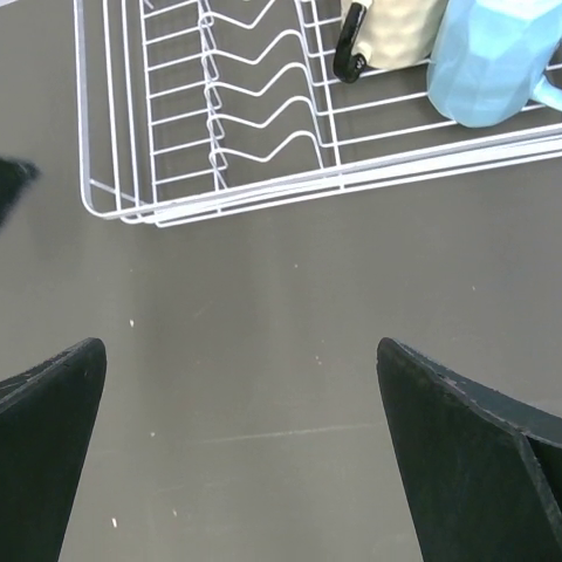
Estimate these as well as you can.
Of the prongs at (252, 95) and the blue cup at (492, 60), the object located closer to the end-effector's fingertips is the blue cup.
The horizontal direction the blue cup at (492, 60) must move in the image to reach the cream cup at (392, 28) is left.
